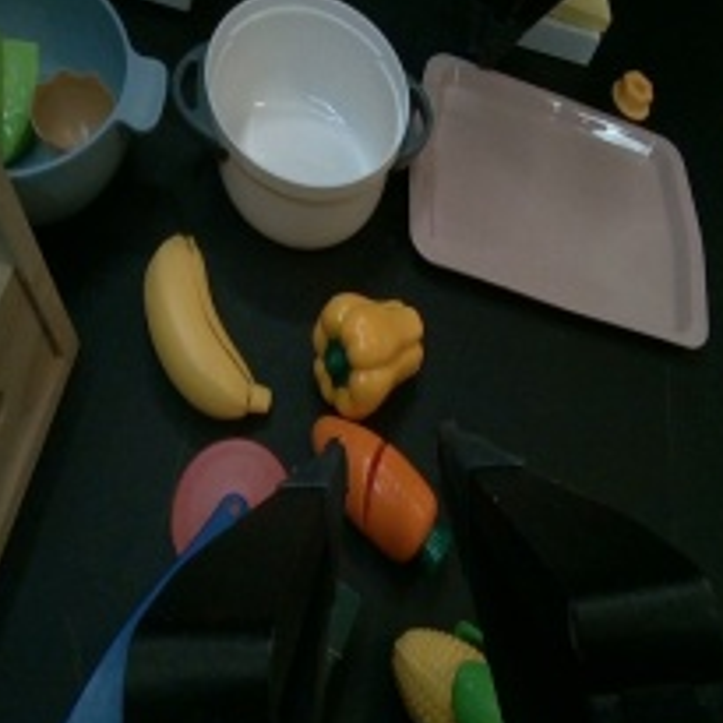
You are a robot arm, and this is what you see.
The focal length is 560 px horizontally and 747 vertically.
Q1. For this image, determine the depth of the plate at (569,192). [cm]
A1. 42.0 centimetres.

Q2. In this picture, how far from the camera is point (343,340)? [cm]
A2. 29.8 centimetres.

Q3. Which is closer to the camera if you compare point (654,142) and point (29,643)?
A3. Point (29,643).

